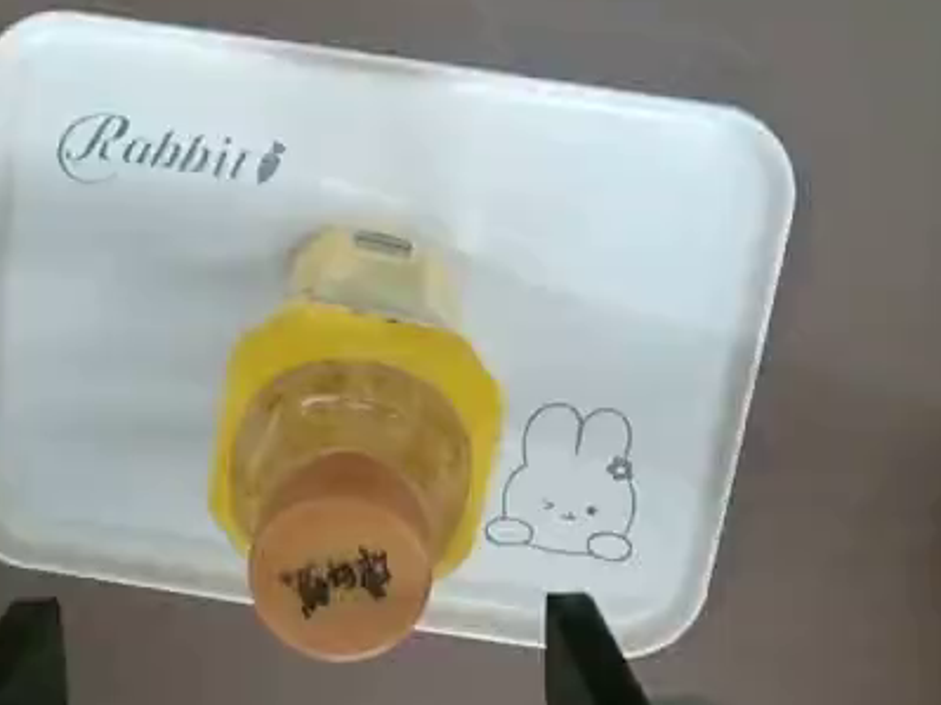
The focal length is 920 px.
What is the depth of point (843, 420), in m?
0.36
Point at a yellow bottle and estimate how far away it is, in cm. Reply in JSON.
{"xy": [362, 409], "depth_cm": 17.0}
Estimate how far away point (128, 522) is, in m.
0.37
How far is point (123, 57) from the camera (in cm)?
34.3
